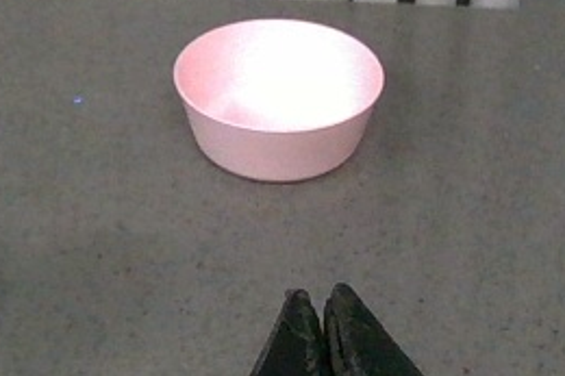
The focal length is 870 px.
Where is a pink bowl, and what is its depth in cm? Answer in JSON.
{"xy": [279, 94], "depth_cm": 54.4}
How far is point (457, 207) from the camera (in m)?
0.462
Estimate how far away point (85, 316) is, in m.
0.398
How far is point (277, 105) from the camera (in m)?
0.541
